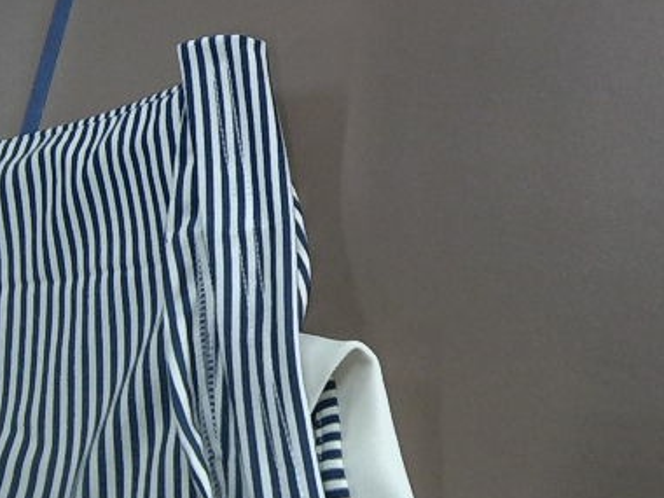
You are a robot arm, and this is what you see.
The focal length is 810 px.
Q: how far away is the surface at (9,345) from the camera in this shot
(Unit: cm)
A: 36.5 centimetres
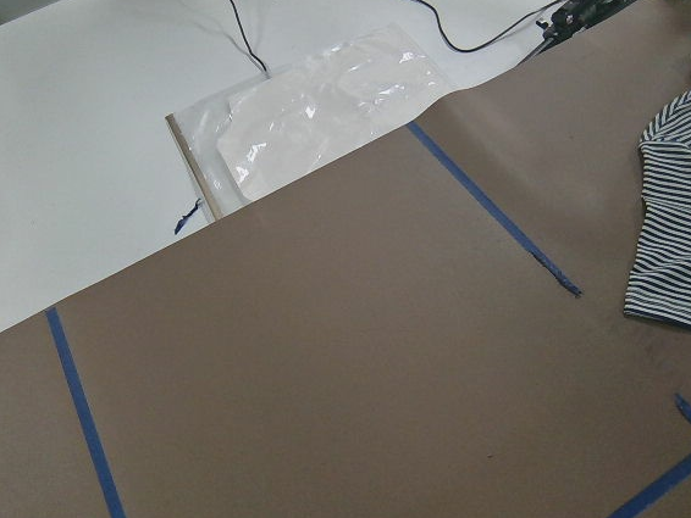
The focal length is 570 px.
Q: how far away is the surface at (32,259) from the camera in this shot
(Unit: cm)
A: 69.8 centimetres
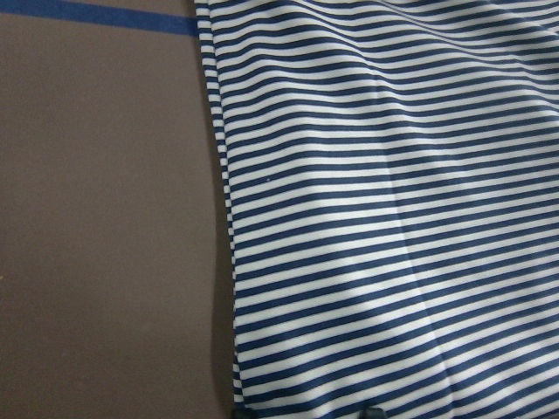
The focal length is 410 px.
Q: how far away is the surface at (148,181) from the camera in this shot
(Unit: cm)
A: 17.2 centimetres
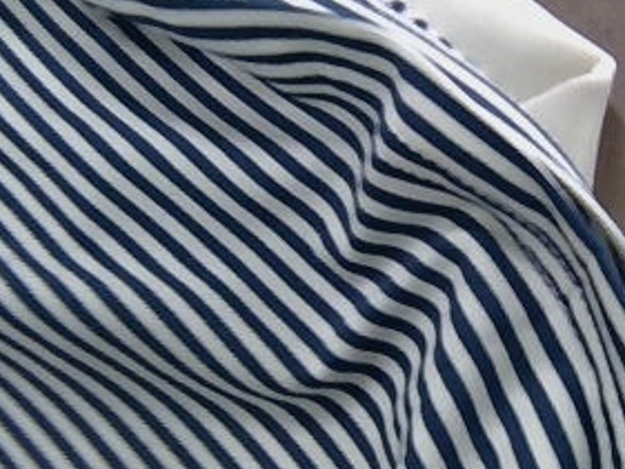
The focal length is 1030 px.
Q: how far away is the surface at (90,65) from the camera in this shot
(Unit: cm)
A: 24.2 centimetres
